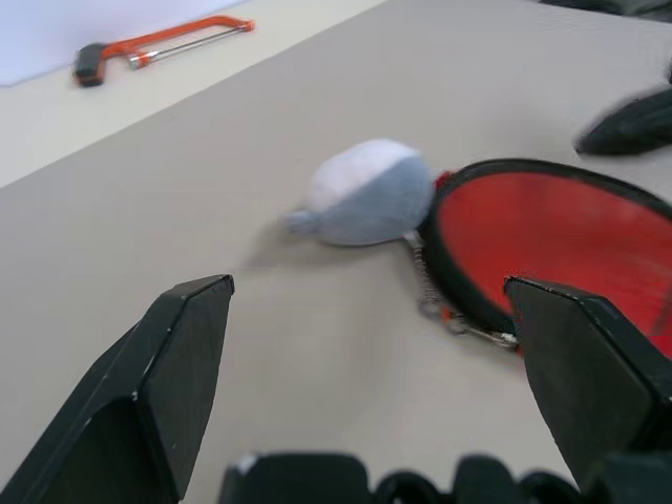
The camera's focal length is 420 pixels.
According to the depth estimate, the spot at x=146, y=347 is 2.5 inches from the camera.
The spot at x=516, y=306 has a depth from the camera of 4.0 inches.
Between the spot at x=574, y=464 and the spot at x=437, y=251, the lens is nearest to the spot at x=574, y=464.
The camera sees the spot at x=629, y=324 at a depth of 2.8 inches.
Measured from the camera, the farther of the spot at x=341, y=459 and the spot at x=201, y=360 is the spot at x=201, y=360.
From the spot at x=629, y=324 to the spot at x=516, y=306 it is 1.2 inches.
